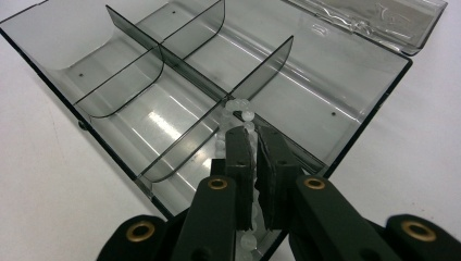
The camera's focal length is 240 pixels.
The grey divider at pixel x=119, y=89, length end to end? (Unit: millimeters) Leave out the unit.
61
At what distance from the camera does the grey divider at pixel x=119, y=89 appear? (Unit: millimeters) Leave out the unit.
161
